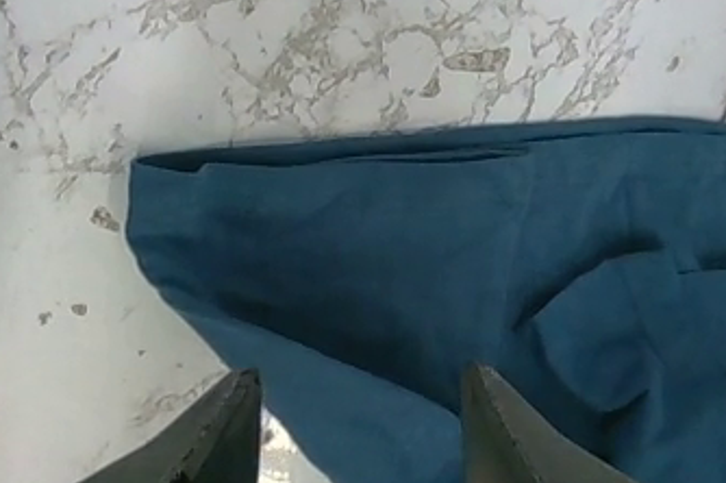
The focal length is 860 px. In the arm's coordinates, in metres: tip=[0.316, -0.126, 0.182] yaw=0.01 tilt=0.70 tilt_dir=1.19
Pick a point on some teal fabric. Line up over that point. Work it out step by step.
Teal fabric: pixel (655, 275)
Going straight down, the gripper lands at: (221, 229)
Offset right in the picture ≈ 0.165 m
Offset up in the picture ≈ -0.024 m
Picture right, in the arm's axes = (cos(yaw), sin(yaw)) = (cos(0.01), sin(0.01)) = (1.000, 0.010)
Picture up, in the arm's axes = (-sin(yaw), cos(yaw)) = (-0.010, 1.000)
Move = offset right · picture right + offset up · picture up = 0.165 · (1.000, 0.010) + (-0.024) · (-0.010, 1.000) = (0.165, -0.022) m
Target = tip + move = (0.316, -0.126) + (0.165, -0.022) = (0.481, -0.148) m
Distance to move = √(0.165² + (-0.022)²) = 0.166 m
Lined up before the move (within 0.02 m)? 0.166 ≥ 0.02, so no
